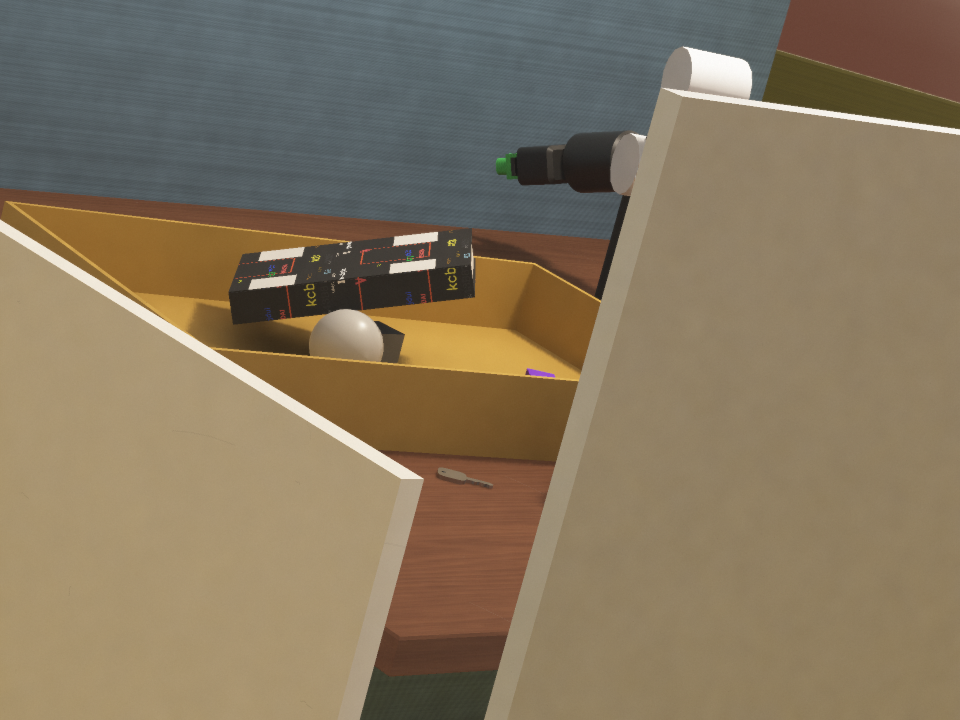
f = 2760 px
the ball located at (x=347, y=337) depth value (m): 2.43
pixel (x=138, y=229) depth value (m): 2.57
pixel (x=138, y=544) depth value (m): 2.03
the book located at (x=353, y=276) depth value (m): 2.47
